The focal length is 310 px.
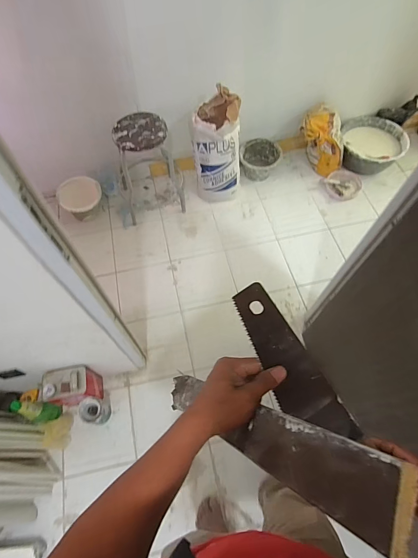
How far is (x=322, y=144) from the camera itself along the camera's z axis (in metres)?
1.867

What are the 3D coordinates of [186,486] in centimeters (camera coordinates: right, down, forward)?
(-9.6, 84.7, 124.9)

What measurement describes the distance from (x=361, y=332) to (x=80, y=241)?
154.4 centimetres

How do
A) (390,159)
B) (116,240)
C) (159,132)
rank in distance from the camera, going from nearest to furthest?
(159,132), (116,240), (390,159)

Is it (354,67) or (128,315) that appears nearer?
(128,315)

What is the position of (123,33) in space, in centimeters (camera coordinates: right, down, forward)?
(-39.3, -109.9, 140.4)

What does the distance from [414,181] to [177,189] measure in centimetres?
129.1

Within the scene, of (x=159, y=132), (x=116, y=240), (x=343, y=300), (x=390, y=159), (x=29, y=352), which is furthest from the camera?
(x=390, y=159)

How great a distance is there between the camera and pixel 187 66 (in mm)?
1561

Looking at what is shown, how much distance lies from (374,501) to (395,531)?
0.76 inches

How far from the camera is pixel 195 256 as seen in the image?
1.766 metres

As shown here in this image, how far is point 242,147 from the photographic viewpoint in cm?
202.4

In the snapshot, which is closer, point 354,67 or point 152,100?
point 152,100

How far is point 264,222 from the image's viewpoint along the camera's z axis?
1.891m

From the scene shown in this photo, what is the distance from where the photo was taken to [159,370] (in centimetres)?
146.0

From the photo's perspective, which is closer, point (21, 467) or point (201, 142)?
point (21, 467)

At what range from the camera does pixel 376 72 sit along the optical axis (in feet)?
6.291

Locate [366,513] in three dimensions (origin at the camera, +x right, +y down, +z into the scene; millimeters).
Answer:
(113, 171, 232)

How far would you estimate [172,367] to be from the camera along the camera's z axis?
146.7 cm

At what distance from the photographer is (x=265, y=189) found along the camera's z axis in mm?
2017

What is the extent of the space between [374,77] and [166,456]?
7.692 ft

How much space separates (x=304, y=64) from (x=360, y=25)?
298mm

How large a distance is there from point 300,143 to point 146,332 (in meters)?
1.642
